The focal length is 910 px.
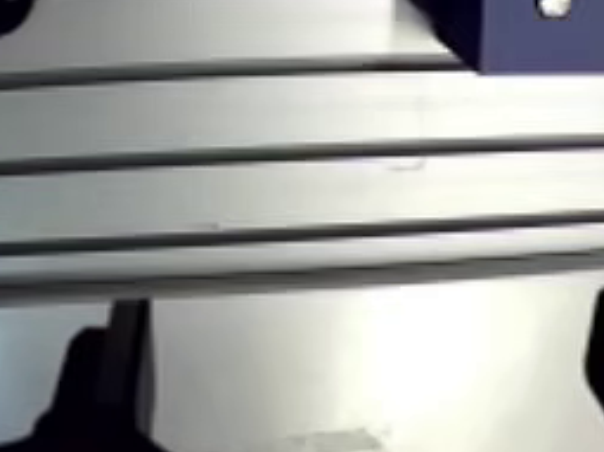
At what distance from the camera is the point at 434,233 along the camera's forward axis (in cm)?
54.2

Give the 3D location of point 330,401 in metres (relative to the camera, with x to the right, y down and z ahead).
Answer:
(0.019, 0.110, 0.566)

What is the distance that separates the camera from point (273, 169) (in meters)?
0.508

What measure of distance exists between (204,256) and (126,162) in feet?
0.238

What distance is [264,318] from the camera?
0.532 metres

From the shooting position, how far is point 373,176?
0.518m

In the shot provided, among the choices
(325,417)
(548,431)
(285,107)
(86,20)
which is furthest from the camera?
(548,431)

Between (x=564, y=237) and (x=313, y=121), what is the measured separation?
0.181m

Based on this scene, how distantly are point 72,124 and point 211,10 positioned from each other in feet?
0.320

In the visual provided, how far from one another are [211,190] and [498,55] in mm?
178

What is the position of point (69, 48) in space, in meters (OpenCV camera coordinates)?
(-0.121, -0.094, 0.461)

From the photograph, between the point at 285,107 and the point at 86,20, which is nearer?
the point at 86,20

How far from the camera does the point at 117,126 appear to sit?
0.483 m

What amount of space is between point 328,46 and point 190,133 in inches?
3.48

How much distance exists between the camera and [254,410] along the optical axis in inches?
22.06

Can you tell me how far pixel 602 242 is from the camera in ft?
1.842

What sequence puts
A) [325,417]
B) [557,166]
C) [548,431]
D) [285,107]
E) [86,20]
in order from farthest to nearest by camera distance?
[548,431] → [325,417] → [557,166] → [285,107] → [86,20]

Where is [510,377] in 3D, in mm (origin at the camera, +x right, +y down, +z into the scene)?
(138, 99, 582)

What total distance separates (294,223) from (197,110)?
3.47 inches

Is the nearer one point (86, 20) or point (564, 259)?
point (86, 20)

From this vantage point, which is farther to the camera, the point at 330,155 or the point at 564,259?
the point at 564,259

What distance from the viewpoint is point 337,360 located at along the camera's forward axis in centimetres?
55.3

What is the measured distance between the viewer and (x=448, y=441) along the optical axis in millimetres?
596
